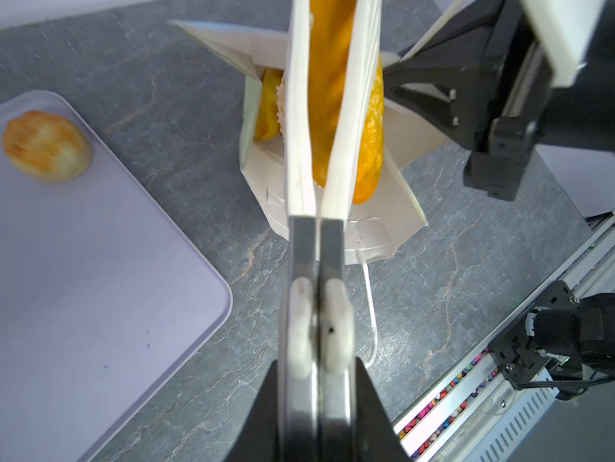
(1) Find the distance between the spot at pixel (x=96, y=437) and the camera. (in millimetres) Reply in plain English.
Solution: Relative to the camera, the spot at pixel (x=96, y=437) sits at a depth of 281 millimetres.
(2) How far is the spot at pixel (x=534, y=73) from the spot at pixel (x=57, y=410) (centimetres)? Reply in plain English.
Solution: The distance of the spot at pixel (x=534, y=73) from the spot at pixel (x=57, y=410) is about 46.4 centimetres.
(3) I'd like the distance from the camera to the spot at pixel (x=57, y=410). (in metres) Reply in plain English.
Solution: The depth of the spot at pixel (x=57, y=410) is 0.280 metres.
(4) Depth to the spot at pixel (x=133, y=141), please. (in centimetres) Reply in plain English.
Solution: The spot at pixel (x=133, y=141) appears at a camera distance of 36.5 centimetres.
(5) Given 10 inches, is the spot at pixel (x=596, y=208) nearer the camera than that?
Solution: Nope.
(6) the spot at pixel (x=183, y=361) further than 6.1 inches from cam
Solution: Yep.
